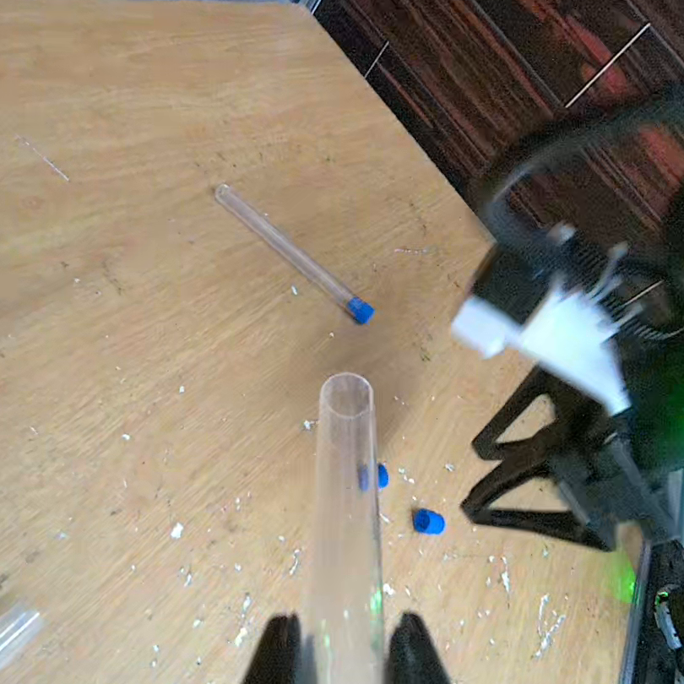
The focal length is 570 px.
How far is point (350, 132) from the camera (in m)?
0.655
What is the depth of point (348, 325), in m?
0.483
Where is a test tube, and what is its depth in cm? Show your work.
Position in the image: (228, 198)
Edge pixels: (217, 186), (369, 319)
Span in pixels = √((369 - 217)² + (319 - 186)²) = 202 px
Real span ≈ 16.3 cm
Depth = focal length × real span / span in pixels = 570 × 16.3 / 202 = 46.0 cm
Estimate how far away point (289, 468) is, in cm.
37.5
